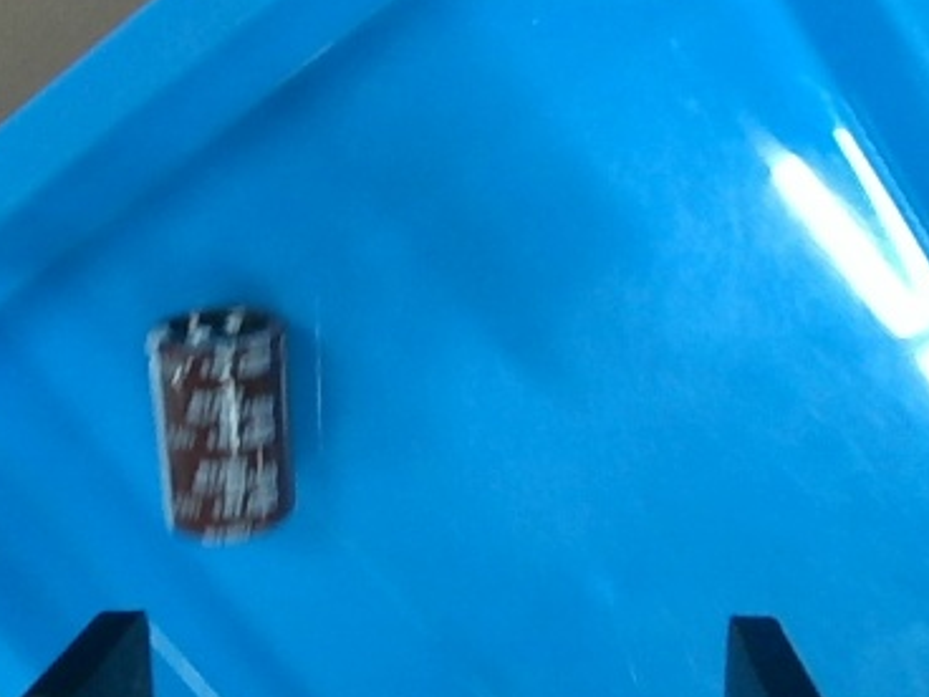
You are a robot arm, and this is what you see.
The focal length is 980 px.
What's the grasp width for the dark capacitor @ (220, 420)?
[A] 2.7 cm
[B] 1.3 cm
[A]

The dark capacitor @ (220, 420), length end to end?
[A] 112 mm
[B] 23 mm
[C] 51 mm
[C]

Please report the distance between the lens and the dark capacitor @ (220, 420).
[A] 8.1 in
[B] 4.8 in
[A]

